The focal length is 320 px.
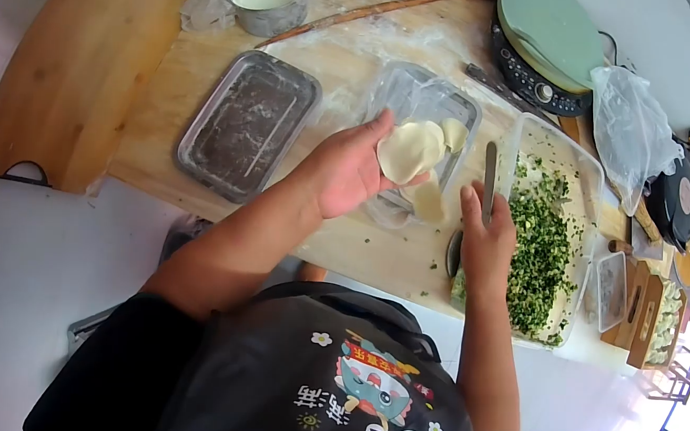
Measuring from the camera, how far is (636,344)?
1.437 ft

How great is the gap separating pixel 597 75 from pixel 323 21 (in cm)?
57.7

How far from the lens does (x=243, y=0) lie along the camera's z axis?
509 mm

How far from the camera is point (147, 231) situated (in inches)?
31.90

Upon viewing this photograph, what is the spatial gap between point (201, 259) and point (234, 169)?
0.257m

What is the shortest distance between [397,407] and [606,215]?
0.708m

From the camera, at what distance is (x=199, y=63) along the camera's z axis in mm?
522

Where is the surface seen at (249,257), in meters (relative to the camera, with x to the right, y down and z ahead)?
(-0.097, 0.041, 0.315)

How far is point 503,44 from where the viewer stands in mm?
510

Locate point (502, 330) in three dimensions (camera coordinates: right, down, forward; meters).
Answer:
(0.178, 0.127, 0.316)

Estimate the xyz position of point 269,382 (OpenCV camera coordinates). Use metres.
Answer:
(-0.051, 0.111, 0.191)

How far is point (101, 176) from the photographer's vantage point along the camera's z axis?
19.31 inches

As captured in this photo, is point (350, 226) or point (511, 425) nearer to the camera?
point (511, 425)

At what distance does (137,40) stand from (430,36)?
563 mm

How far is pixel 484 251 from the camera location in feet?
1.099

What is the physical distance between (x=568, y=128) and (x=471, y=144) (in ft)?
0.910

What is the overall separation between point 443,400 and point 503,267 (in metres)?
0.162

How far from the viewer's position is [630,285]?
19.75 inches

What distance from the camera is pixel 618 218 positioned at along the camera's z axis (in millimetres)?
586
